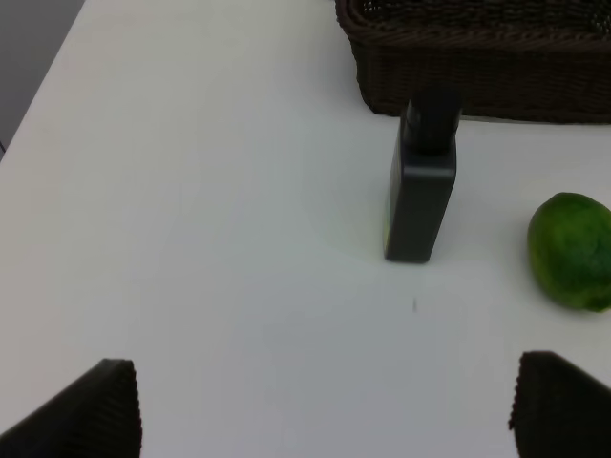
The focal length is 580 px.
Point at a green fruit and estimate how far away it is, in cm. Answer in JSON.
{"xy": [573, 250], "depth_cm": 38.1}
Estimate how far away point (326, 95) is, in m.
0.537
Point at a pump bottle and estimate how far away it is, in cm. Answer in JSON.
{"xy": [422, 192], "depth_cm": 35.8}
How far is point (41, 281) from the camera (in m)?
0.416
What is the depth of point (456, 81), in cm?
47.9
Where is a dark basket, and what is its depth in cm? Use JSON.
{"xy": [478, 67], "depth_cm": 46.3}
